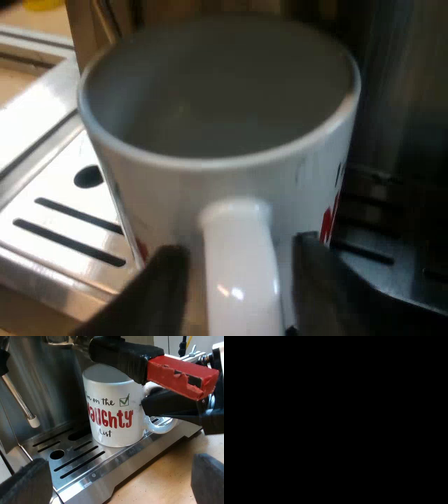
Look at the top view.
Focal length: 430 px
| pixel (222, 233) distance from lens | 9.1 centimetres |
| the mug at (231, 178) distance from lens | 9.7 centimetres |
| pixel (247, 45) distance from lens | 15.5 centimetres |
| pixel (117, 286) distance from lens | 19.1 centimetres |
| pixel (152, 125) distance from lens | 16.2 centimetres |
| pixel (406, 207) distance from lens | 21.5 centimetres |
